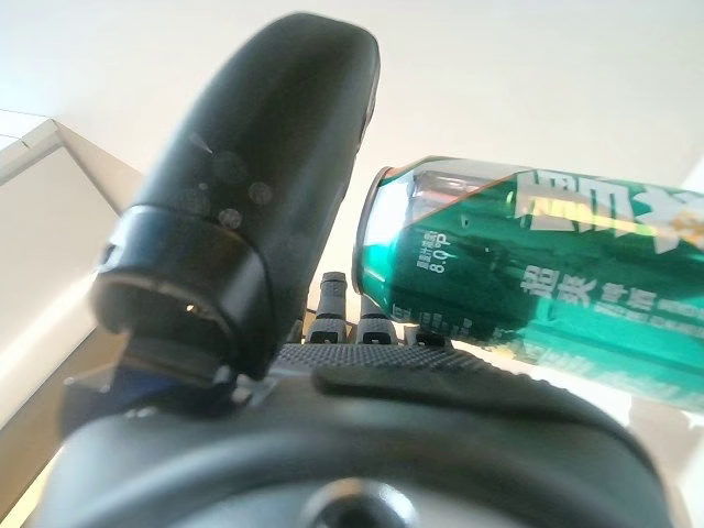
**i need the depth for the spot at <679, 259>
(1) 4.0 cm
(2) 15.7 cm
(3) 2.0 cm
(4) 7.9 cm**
(4)

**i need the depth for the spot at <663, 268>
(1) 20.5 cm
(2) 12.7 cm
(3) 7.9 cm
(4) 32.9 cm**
(3)

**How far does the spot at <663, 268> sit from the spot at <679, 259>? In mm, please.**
4 mm

